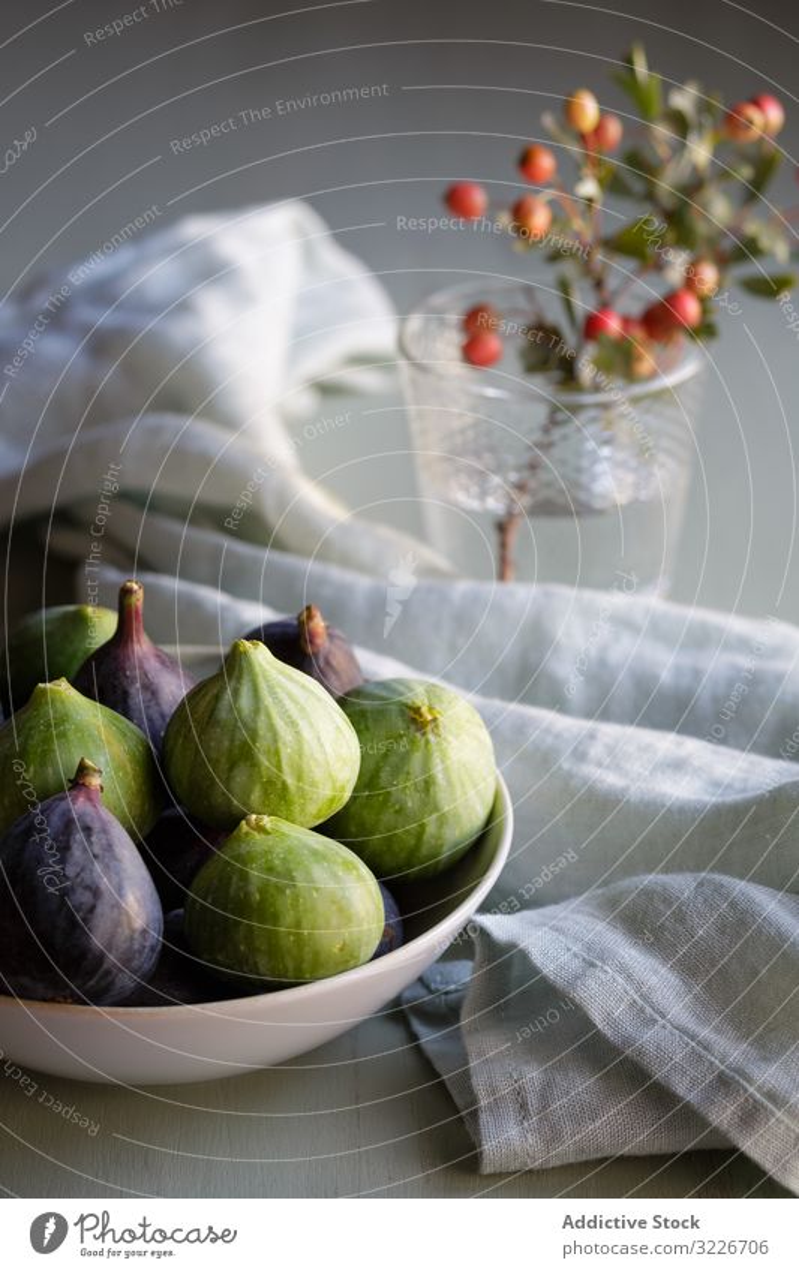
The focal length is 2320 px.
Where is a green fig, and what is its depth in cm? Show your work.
Position in the image: (415, 778)
Edges: (409, 878), (421, 680)
Size in pixels = sqrt((421 - 409)**2 + (878 - 680)**2) = 198 px
Real size ~ 5.0 cm
Depth = focal length * real size / size in pixels = 2320 * 5.0 / 198 = 58.6 cm
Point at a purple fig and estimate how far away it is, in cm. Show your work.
Position in the image: (135, 671)
Edges: (120, 588), (156, 752)
Size in pixels = sqrt((156 - 120)**2 + (752 - 588)**2) = 168 px
Real size ~ 4.3 cm
Depth = focal length * real size / size in pixels = 2320 * 4.3 / 168 = 59.4 cm
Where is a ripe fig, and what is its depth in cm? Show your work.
Position in the image: (284, 905)
Edges: (186, 901), (383, 911)
Size in pixels = sqrt((383 - 186)**2 + (911 - 901)**2) = 197 px
Real size ~ 4.5 cm
Depth = focal length * real size / size in pixels = 2320 * 4.5 / 197 = 53.0 cm
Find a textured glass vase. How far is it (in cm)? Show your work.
Position in the image: (546, 457)
Edges: (402, 349), (675, 547)
Size in pixels = sqrt((675 - 402)**2 + (547 - 349)**2) = 337 px
Real size ~ 12.4 cm
Depth = focal length * real size / size in pixels = 2320 * 12.4 / 337 = 85.4 cm
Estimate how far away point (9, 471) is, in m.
0.87
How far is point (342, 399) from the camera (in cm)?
99.8
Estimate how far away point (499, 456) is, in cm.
84.1
